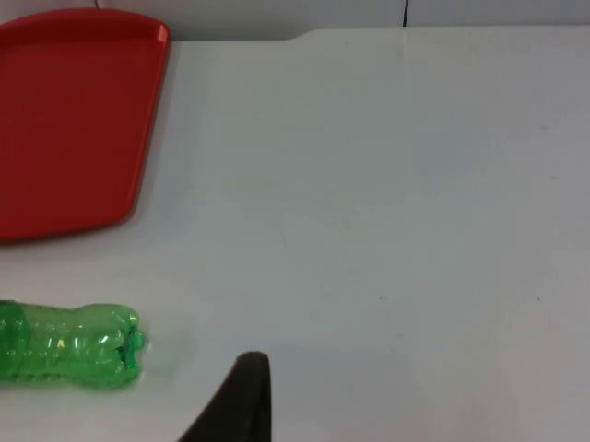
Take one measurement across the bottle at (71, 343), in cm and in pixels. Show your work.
Actual size ≈ 5.3 cm
Edges: (70, 381), (72, 309)
Size in pixels = √((72 − 70)² + (381 − 309)²) = 72 px
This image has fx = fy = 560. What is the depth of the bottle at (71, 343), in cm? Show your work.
Distance = focal length × actual size ÷ size in pixels = 560 × 5.3 ÷ 72 = 41.2 cm
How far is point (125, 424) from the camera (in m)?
0.402
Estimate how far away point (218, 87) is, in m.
0.656
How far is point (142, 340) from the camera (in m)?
0.425
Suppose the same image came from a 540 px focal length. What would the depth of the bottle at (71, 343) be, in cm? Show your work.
Distance = focal length × actual size ÷ size in pixels = 540 × 5.3 ÷ 72 = 39.8 cm
